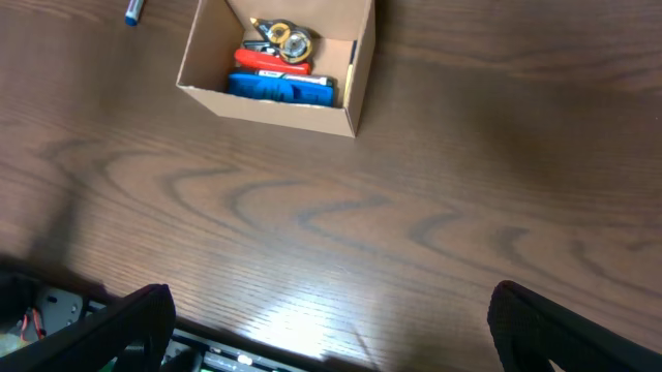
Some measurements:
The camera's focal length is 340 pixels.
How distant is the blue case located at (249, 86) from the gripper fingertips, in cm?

About 38.5 centimetres

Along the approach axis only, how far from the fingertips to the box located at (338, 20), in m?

About 0.383 metres

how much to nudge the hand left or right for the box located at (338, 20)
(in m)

Right: 0.010 metres

